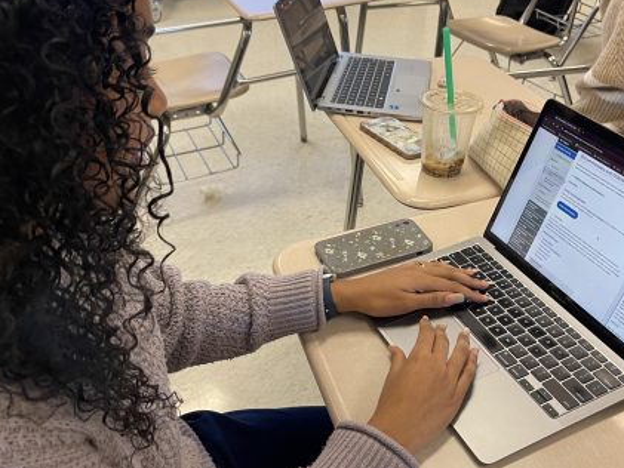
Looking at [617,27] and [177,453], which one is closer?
[177,453]

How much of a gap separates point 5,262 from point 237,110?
269 centimetres

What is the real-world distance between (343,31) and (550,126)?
5.25ft

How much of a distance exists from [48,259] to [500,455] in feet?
1.57

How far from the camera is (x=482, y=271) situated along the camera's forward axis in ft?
3.10

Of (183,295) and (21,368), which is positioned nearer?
(21,368)

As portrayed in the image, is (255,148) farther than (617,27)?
Yes

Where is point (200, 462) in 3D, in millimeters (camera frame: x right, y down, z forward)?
(-143, 296, 890)

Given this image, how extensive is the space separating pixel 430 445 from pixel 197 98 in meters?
1.68

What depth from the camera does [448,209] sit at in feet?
3.70

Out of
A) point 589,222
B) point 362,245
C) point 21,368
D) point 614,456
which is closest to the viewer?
point 21,368

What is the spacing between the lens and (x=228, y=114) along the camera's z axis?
122 inches

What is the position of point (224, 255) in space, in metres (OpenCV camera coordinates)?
(-0.29, 0.07, 2.23)

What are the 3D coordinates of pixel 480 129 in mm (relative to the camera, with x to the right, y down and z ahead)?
(323, -200, 1281)

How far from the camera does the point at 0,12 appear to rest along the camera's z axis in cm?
45

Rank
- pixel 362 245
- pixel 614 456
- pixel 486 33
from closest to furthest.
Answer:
pixel 614 456 → pixel 362 245 → pixel 486 33

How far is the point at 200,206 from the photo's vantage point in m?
2.50

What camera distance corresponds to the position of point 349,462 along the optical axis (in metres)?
0.70

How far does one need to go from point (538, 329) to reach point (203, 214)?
5.77 ft

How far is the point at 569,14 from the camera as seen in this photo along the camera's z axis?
2.86m

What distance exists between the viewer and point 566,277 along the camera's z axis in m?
0.86

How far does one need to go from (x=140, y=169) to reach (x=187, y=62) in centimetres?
195

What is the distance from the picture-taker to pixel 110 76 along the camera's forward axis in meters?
0.55
